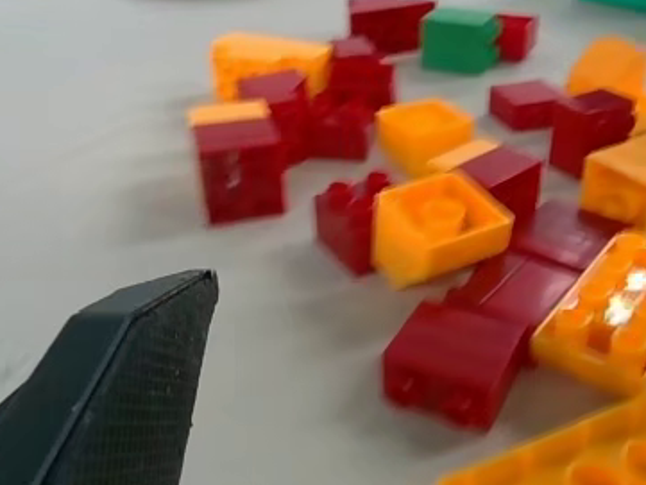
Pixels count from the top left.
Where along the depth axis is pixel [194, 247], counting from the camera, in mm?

278 mm

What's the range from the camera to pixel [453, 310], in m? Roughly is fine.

0.21 m

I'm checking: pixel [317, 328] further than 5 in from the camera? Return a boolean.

True

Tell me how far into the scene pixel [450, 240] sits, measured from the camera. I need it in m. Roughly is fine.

0.23 m

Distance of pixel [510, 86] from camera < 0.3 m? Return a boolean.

False

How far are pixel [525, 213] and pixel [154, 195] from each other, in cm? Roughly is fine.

16 cm

